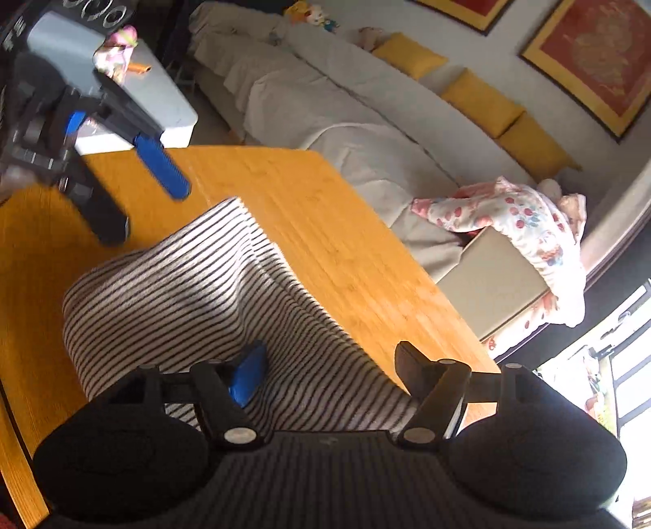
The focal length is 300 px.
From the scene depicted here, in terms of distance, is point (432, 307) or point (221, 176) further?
point (432, 307)

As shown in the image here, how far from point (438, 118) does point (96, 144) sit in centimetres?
145.9

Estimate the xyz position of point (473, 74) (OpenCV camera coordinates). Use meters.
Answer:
(0.776, -1.084, 1.235)

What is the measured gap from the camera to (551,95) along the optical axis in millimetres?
1021

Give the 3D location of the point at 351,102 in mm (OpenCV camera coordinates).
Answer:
(104, -831, 1288)

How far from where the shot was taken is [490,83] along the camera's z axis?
4.010 feet

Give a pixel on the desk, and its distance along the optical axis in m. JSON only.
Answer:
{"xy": [334, 228], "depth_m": 0.406}

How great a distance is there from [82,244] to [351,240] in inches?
12.77

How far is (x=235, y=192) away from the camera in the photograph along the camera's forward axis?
0.355 metres

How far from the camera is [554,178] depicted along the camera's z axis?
0.993 metres

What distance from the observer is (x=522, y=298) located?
2.247ft

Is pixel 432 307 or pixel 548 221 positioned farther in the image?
pixel 548 221

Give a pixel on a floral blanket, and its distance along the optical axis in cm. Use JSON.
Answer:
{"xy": [525, 228], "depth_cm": 61.4}

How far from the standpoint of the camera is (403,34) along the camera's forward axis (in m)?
1.426

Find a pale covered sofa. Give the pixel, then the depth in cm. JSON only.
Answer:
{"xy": [326, 102], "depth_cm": 113.7}

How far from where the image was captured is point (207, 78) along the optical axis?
1.468m

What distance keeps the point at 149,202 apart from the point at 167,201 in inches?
0.82

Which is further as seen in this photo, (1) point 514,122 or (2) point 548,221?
(1) point 514,122

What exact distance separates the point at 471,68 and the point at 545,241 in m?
1.285

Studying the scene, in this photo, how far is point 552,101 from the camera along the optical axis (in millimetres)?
1028
